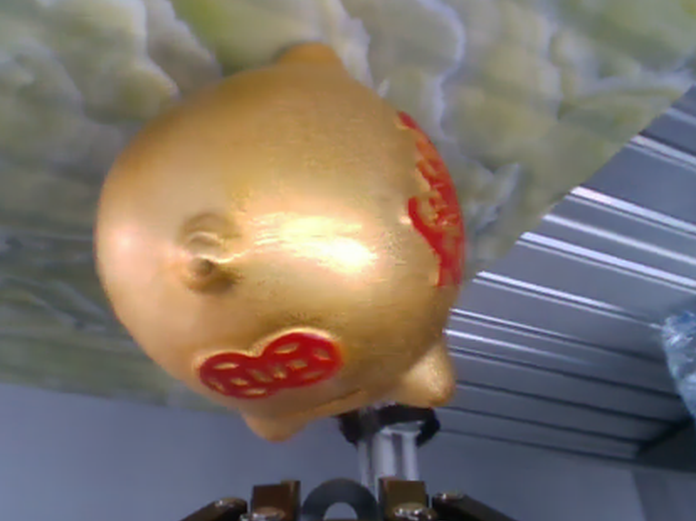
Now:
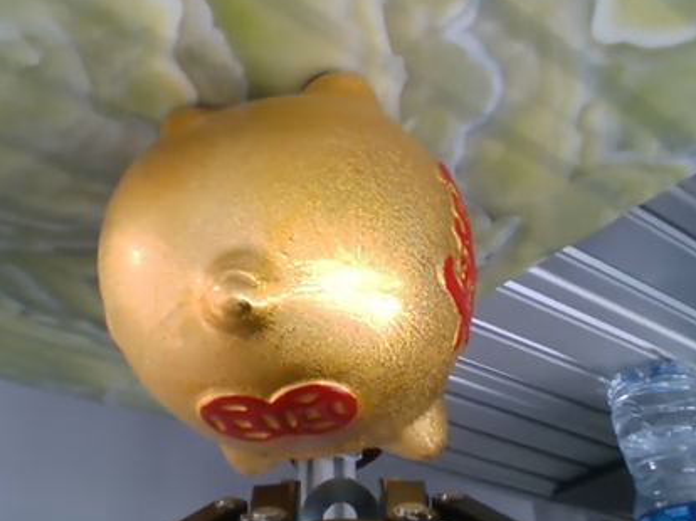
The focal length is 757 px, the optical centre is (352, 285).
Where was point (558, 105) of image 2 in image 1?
[525, 41]
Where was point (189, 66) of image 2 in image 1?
[163, 60]
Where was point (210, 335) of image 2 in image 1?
[189, 298]
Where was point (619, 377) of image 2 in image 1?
[670, 321]
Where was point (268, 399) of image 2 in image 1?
[252, 352]
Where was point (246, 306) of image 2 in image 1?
[211, 264]
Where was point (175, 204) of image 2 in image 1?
[146, 182]
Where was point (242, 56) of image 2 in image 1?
[210, 42]
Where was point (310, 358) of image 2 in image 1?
[283, 308]
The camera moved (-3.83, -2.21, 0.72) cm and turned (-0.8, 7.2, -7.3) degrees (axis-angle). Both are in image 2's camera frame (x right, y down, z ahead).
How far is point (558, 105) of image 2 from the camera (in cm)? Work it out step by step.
In image 1: (525, 41)
Lens distortion: small
With the camera's turn undone = (525, 41) rotated by (0.8, -7.2, 7.3) degrees = (457, 53)
Shift in x = 457 - 558 = -101 px
Pixels from centre = 457 - 352 = 105 px
Depth = (focal length * move right - pixels from centre * move ahead) / shift = (757 * (-3.83) - 105 * 0.72) / (-101) = (-2899.31 - 75.6) / (-101) = -2974.91 / (-101) = 29.5 cm
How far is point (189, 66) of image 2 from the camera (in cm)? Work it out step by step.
In image 1: (163, 60)
Lens distortion: small
With the camera's turn undone = (163, 60) rotated by (0.8, -7.2, 7.3) degrees = (90, 10)
Shift in x = 90 - 189 = -99 px
Pixels from centre = 90 - 352 = -262 px
Depth = (focal length * move right - pixels from centre * move ahead) / shift = (757 * (-3.83) - (-262) * 0.72) / (-99) = (-2899.31 - (-188.64)) / (-99) = -2710.67 / (-99) = 27.4 cm
